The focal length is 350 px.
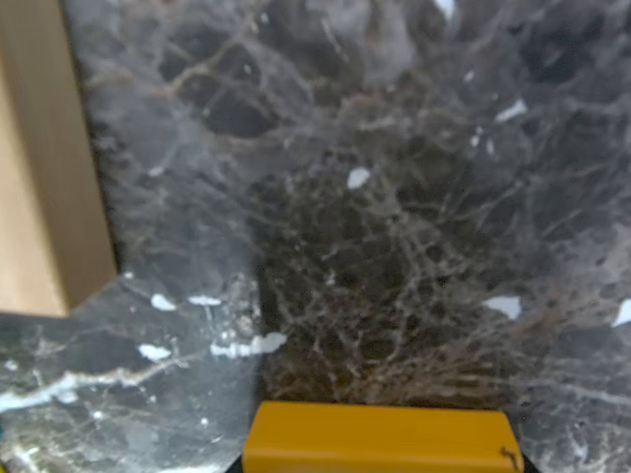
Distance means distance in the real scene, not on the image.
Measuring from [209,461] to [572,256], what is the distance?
0.336 feet

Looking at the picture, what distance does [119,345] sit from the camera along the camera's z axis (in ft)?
0.286

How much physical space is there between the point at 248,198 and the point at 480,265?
4.8cm

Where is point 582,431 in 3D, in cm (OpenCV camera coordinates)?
(6.9, 4.7, 7.7)

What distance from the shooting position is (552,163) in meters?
0.059

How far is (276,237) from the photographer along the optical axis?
73mm

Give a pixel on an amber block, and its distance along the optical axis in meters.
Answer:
(379,460), 0.072 meters

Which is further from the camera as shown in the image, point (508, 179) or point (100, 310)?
point (100, 310)

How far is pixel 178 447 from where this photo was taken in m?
0.097

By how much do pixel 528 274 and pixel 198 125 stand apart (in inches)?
2.72

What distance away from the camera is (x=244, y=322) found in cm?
8.1

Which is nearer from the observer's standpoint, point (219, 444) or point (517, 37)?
point (517, 37)

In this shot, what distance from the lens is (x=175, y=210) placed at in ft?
0.245

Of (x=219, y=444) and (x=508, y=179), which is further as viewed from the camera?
(x=219, y=444)

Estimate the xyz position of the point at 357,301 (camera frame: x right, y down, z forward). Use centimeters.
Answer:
(0.9, 1.3, 7.5)

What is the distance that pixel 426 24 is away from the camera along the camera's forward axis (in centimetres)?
5.6

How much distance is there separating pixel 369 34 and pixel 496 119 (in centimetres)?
2.5

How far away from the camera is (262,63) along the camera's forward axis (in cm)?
6.3
